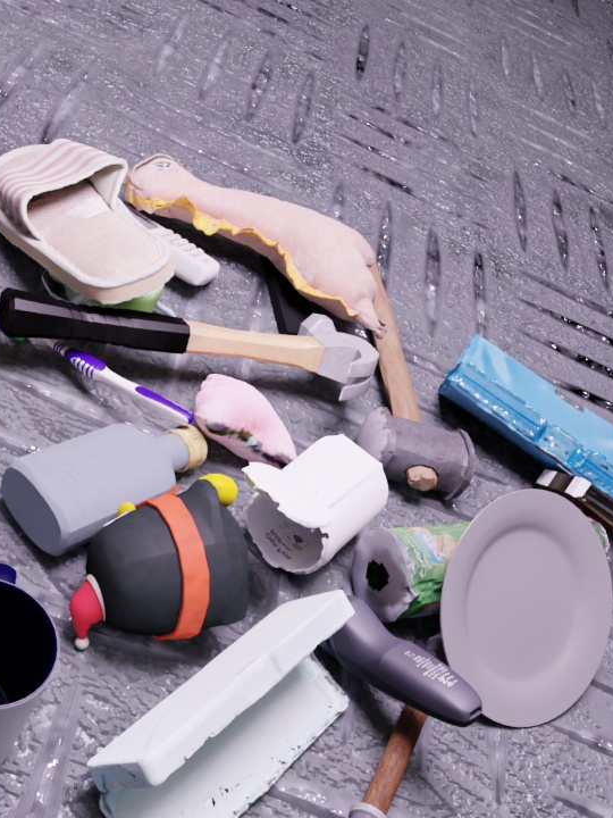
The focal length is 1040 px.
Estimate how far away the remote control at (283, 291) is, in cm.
103.1
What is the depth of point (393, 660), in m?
0.69
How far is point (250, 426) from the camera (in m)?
0.82
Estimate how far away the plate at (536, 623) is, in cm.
79.3
